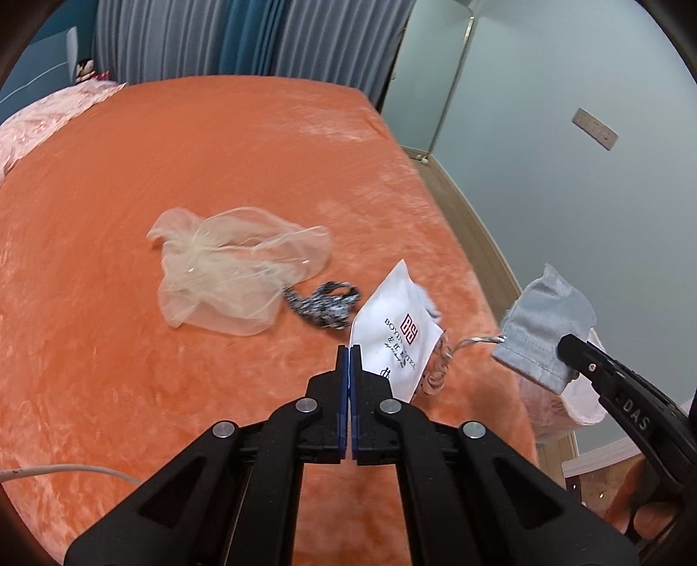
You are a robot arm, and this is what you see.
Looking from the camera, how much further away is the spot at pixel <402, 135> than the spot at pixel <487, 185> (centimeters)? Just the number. 49.9
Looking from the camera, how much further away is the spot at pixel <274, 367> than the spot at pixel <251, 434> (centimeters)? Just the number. 16.7
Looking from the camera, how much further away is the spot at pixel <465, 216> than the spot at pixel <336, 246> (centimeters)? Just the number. 115.7
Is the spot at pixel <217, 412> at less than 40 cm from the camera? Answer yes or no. yes
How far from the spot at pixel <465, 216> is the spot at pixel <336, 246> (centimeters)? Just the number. 141.8
